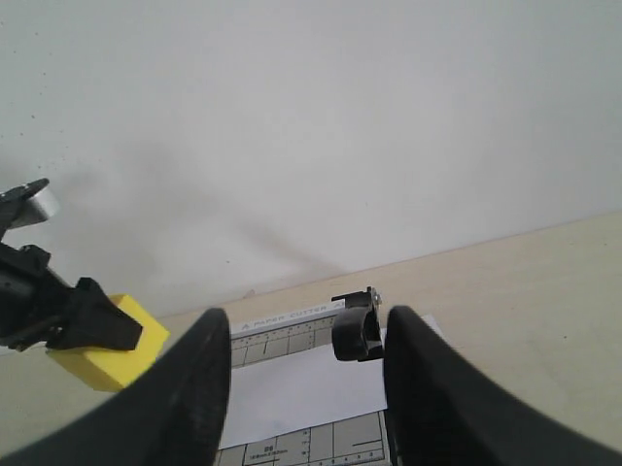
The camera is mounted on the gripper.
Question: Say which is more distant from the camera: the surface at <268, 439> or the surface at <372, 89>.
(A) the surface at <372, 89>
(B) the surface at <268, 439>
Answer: (A)

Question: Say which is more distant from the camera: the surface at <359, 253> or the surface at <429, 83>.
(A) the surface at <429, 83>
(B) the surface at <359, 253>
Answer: (B)

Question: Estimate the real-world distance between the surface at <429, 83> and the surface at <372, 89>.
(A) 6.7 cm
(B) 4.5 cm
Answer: (A)

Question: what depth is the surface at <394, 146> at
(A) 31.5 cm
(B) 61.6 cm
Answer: (B)

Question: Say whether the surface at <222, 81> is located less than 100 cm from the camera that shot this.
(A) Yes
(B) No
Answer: (A)

